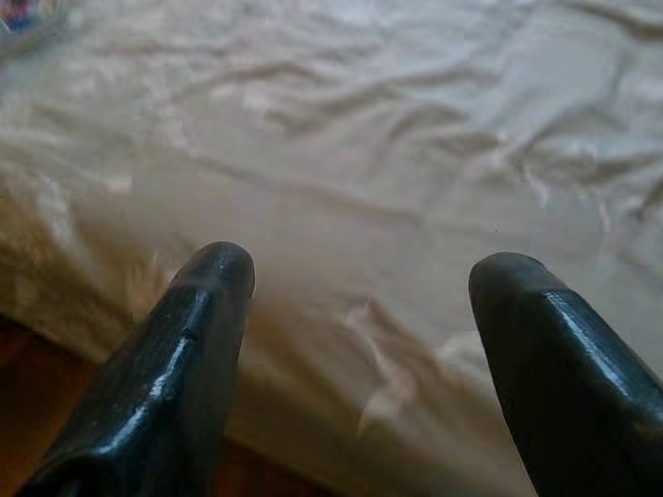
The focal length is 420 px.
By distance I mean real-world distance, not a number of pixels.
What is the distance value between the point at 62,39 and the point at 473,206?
471 mm

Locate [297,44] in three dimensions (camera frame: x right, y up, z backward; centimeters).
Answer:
(-4.2, 24.2, -47.9)

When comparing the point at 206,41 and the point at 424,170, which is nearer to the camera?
the point at 424,170

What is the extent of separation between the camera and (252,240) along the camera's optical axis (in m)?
0.331

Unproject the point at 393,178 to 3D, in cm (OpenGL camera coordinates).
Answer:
(5.3, 6.5, -37.4)

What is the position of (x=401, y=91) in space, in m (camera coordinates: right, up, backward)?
(0.072, 0.171, -0.442)

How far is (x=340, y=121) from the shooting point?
411 mm

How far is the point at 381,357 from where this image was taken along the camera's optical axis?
291 millimetres

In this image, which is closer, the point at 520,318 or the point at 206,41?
the point at 520,318

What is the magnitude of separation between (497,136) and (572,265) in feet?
0.500

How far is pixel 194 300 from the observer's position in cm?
7.0

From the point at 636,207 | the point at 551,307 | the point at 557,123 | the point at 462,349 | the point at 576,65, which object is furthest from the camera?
the point at 576,65

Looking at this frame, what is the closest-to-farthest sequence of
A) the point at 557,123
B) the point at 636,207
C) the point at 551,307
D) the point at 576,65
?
the point at 551,307
the point at 636,207
the point at 557,123
the point at 576,65

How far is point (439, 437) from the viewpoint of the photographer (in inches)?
10.93

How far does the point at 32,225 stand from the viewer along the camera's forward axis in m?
0.348

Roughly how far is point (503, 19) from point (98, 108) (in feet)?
1.668

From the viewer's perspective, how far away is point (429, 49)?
0.493 metres

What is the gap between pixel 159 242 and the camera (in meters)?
0.332

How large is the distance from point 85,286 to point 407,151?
1.010 ft

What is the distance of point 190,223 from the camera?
338 millimetres

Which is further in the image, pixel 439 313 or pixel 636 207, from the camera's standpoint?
pixel 636 207

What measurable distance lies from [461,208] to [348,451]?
0.719 ft

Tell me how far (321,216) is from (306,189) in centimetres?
3.2
